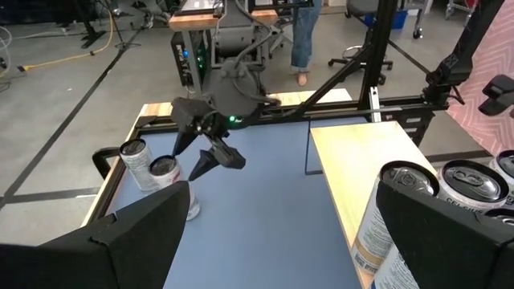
### What lateral offset separates the can at (404, 175) from the gripper's fingertips? [inches]
right: 5.6

### Would the hand remain short of the can at (404, 175) following a 8.7 inches forward move along its axis? Yes or no?
No

